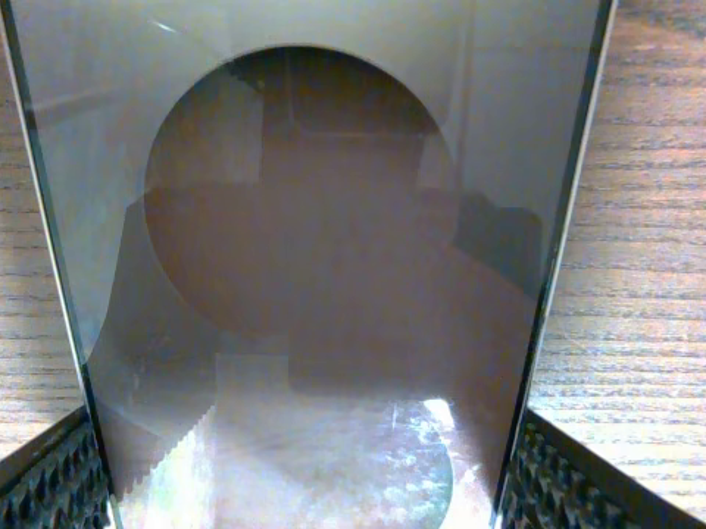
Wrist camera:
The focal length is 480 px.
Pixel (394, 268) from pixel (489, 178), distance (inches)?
Looks like 0.8 in.
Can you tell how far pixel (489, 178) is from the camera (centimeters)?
I'd estimate 7.5 cm.
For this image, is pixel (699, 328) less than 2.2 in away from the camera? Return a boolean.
False
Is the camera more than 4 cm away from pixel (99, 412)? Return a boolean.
True
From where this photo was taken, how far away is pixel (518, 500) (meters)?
Depth: 0.092 m.
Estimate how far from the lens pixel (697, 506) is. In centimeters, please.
11.1 cm, roughly.
